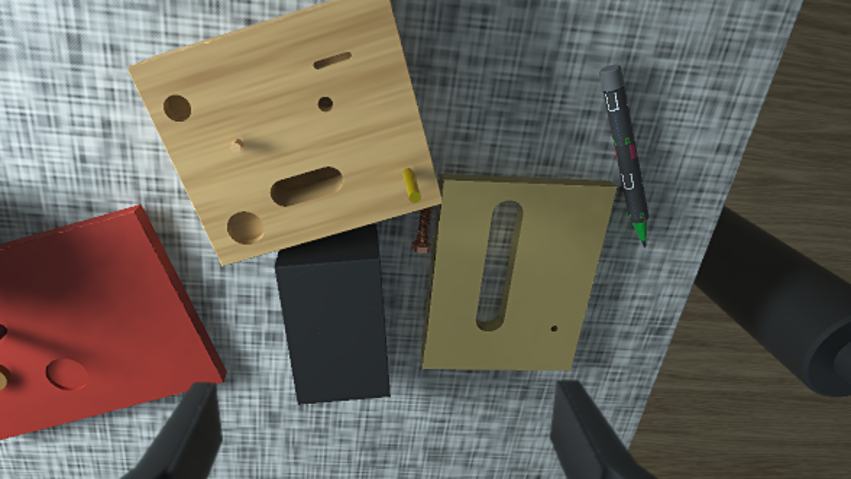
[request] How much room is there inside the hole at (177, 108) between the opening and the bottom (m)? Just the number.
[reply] 0.01
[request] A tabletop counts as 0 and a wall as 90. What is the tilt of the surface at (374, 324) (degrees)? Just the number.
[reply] 0
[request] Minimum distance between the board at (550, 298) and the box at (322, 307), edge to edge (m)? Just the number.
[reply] 0.03
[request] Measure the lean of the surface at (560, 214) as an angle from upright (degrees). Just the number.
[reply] 90
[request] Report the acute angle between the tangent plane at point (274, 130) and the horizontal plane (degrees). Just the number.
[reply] 0
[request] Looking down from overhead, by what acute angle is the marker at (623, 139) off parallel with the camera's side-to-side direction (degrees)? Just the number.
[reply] 71
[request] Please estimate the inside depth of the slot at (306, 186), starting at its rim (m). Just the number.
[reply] 0.03
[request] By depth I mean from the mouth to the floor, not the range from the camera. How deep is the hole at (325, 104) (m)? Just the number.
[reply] 0.01
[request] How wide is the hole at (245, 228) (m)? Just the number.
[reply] 0.02
